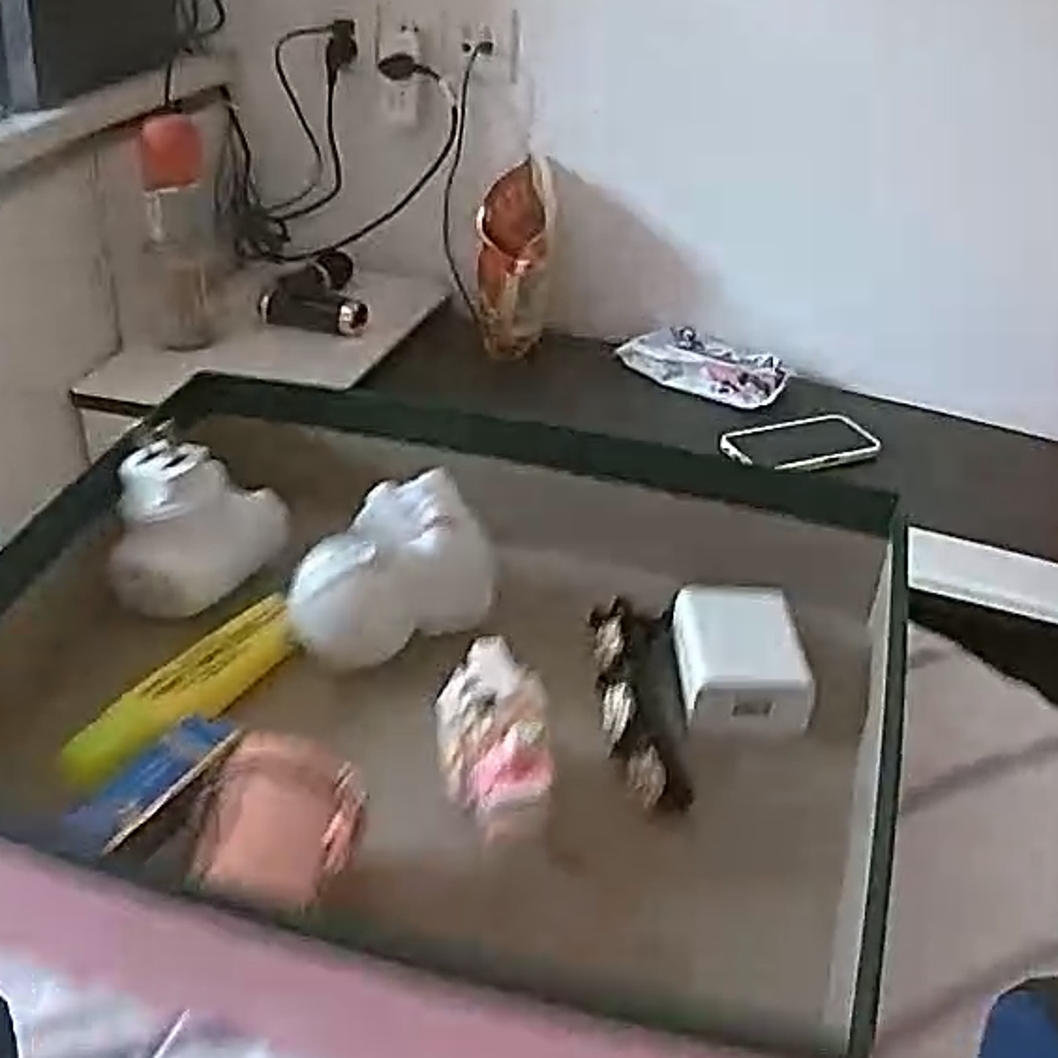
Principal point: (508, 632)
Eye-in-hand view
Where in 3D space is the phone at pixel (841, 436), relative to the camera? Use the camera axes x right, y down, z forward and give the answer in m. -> (0.376, -0.235, 1.182)
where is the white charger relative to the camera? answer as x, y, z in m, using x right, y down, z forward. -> (0.081, 0.008, 0.356)
